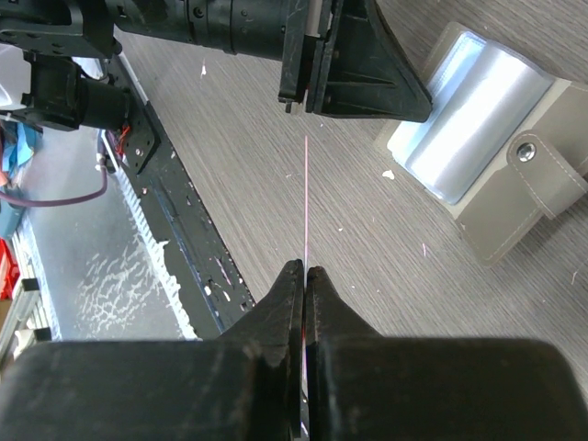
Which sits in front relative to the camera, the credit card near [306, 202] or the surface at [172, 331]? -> credit card near [306, 202]
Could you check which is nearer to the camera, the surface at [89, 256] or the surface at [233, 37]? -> surface at [233, 37]
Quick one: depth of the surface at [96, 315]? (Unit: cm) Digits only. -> 64.1
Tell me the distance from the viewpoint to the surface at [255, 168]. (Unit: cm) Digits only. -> 40.9
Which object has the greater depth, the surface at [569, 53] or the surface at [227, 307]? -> surface at [227, 307]
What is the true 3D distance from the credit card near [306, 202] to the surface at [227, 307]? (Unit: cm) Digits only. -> 15.6
